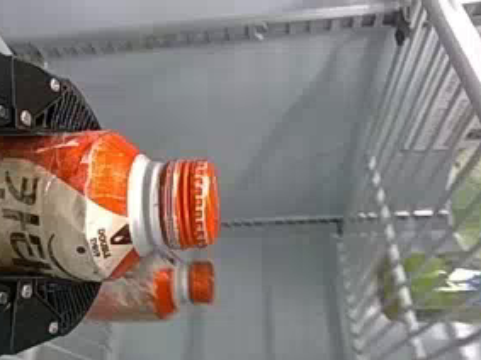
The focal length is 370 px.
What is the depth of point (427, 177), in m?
0.396
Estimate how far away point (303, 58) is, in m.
0.275
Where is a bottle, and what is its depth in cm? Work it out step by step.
Position in the image: (56, 206)
Edges: (65, 135), (65, 277)
Span in the image = 277 - 135 = 142 px
Physical span: about 5.8 cm
Depth = focal length * physical span / span in the image = 370 * 5.8 / 142 = 15.1 cm
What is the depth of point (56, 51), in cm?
27.2
